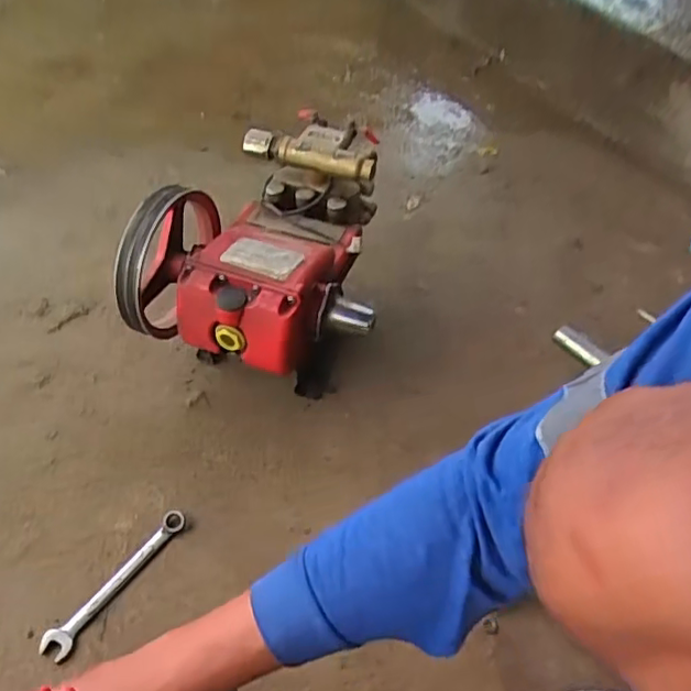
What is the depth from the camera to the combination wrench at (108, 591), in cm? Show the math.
Edges: (184, 514), (43, 655)
True span across the view ≈ 19.6 cm
Span in the image = √((184 - 43)² + (655 - 514)²) = 199 px
Focal length ≈ 670 px
Depth = focal length × true span / span in the image = 670 × 19.6 / 199 = 66.0 cm
